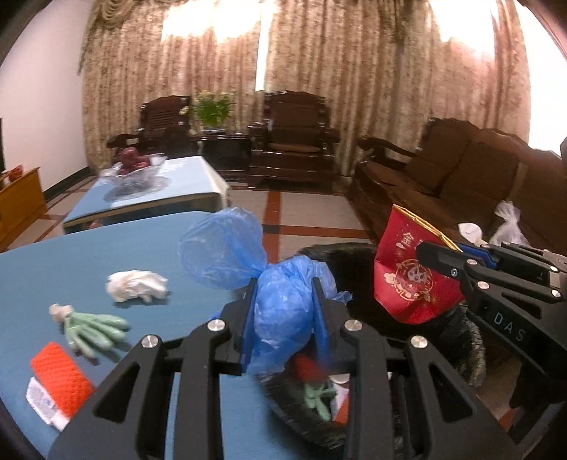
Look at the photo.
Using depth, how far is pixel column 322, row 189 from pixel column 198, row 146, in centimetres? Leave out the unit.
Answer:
148.3
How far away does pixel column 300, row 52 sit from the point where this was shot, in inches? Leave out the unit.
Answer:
79.5
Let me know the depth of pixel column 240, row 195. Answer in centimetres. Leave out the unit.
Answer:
189.3
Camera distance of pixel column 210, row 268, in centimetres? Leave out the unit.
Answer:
10.1
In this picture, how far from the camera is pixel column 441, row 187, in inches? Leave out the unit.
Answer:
49.3
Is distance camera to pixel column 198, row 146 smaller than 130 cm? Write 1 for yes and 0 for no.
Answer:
0
